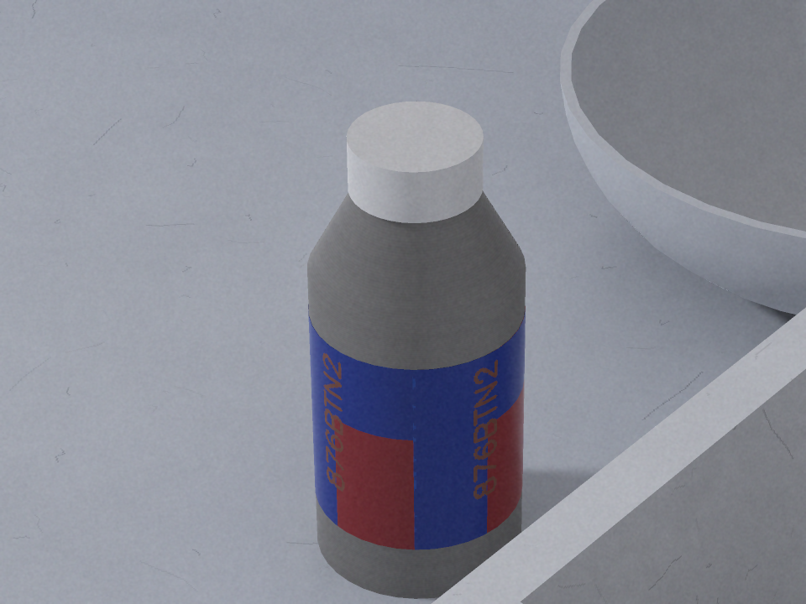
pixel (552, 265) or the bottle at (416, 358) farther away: pixel (552, 265)
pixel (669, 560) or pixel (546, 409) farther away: pixel (546, 409)
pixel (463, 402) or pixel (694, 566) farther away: pixel (463, 402)
